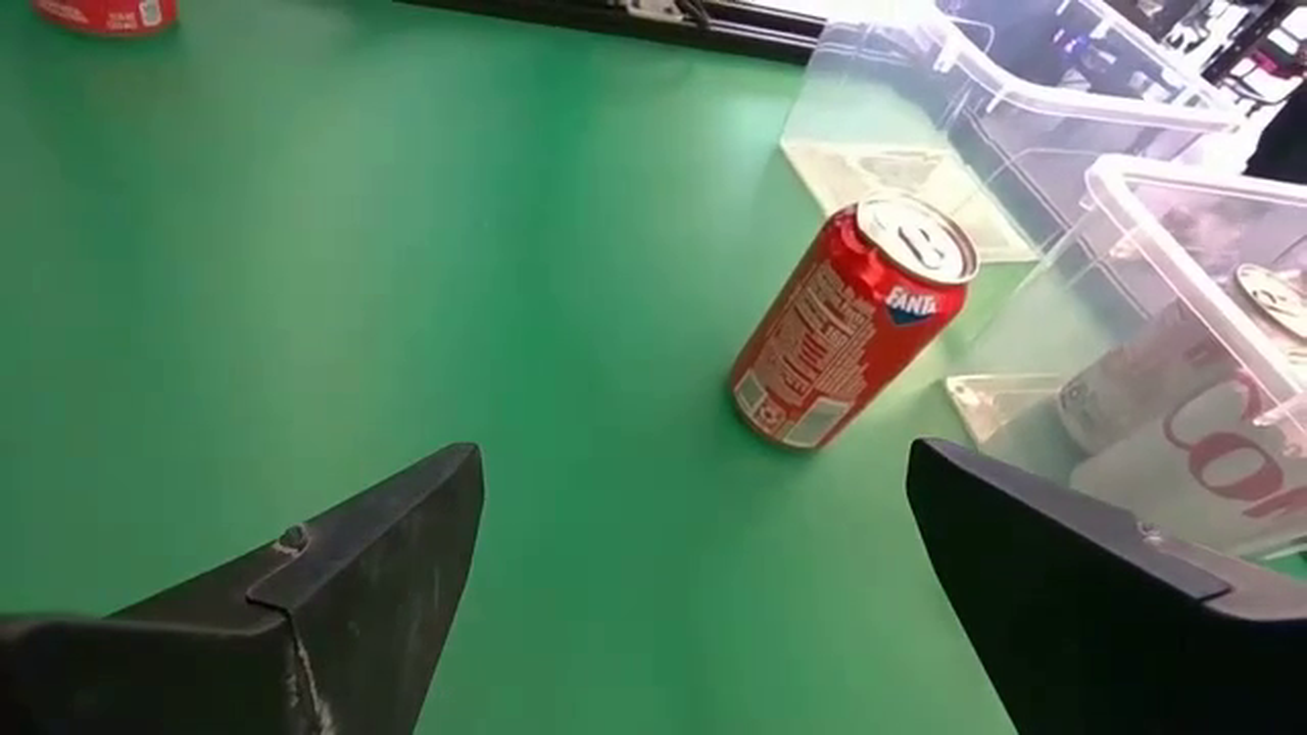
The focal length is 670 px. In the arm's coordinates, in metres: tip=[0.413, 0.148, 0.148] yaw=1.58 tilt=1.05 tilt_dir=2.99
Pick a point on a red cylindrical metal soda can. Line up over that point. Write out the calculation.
Red cylindrical metal soda can: at (873, 295)
Where the gripper would land: (549, 699)
Error right in the image ≈ 0.096 m
Error up in the image ≈ 0.129 m
Image right, in the arm's axes = (cos(yaw), sin(yaw)) = (cos(1.58), sin(1.58)) = (-0.009, 1.000)
Image up, in the arm's axes = (-sin(yaw), cos(yaw)) = (-1.000, -0.009)
Move = error right · image right + error up · image up = 0.096 · (-0.009, 1.000) + 0.129 · (-1.000, -0.009) = (-0.130, 0.095) m
New position = tip + move = (0.413, 0.148) + (-0.130, 0.095) = (0.283, 0.243) m
Length of the move = √((-0.130)² + 0.095²) = 0.161 m
Lined up before the move (within 0.02 m)? 0.161 ≥ 0.02, so no
